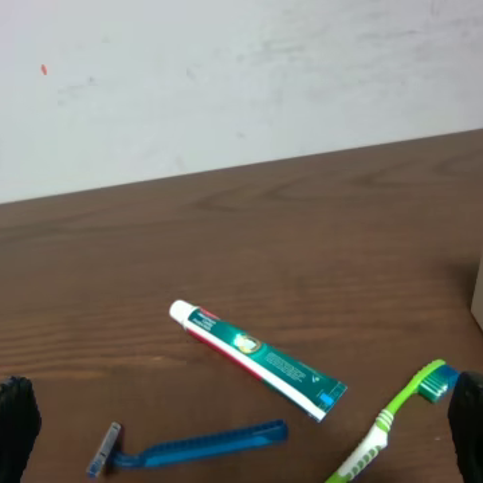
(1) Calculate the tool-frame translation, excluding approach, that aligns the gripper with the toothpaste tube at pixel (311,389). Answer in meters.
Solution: right 0.051, down 0.132
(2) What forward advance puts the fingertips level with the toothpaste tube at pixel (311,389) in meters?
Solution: 0.136
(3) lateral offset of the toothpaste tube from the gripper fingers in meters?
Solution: right 0.051
